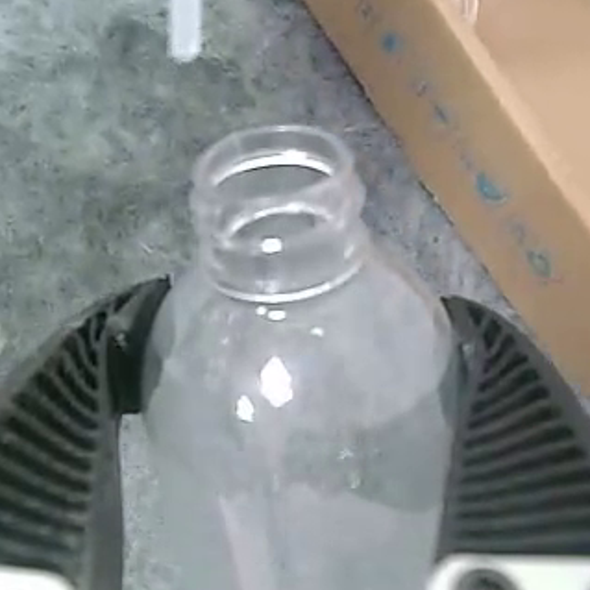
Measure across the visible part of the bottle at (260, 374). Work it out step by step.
Physical size ≈ 4.4 cm
Opposite edges: (145, 374), (459, 374)
Apparent size = 459 - 145 = 314 px
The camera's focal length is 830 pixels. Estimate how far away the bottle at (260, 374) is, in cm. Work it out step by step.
Distance from the camera = focal length * physical size / apparent size = 830 * 4.4 / 314 = 11.6 cm
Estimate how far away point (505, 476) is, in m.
0.09
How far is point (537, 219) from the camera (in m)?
0.20
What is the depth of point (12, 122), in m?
0.22
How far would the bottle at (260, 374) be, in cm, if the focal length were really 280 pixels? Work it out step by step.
Distance from the camera = focal length * physical size / apparent size = 280 * 4.4 / 314 = 3.9 cm
